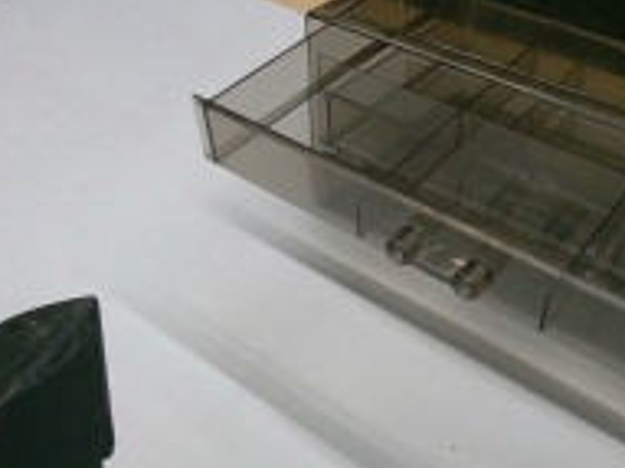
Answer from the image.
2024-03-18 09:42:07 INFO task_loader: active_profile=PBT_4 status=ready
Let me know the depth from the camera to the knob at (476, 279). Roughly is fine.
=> 9 in
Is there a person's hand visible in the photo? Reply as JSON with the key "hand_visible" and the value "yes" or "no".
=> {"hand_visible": "no"}
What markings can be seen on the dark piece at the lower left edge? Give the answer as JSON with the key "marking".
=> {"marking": "pale scuffs or streaks"}
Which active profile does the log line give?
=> PBT_4
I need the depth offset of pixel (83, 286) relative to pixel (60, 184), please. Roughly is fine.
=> -2 in
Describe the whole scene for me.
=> A see-through, smoky grey-brown drawer unit stands on a plain white surface, with one drawer pulled partly open. The drawer is split by thin dividers and has a clear handle with two round ends on its front. A dark piece, probably part of the gripper, shows at the lower left.
